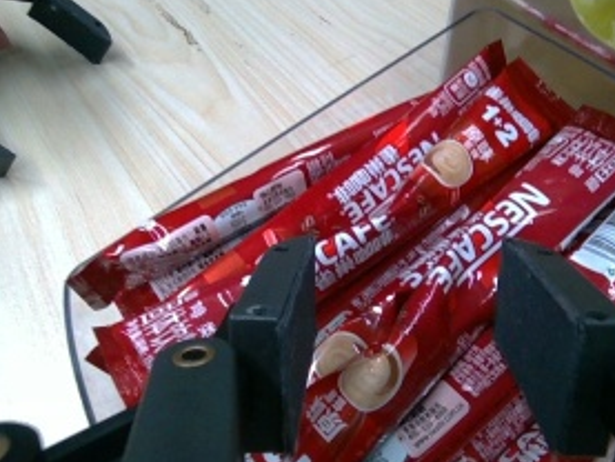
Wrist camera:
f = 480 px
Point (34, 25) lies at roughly 33.4 centimeters from the camera.
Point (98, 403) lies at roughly 12.0 centimeters from the camera.
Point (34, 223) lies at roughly 23.0 centimeters from the camera.
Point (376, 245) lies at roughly 12.3 centimeters from the camera.
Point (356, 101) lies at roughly 26.1 centimeters from the camera.
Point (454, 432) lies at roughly 9.9 centimeters from the camera.
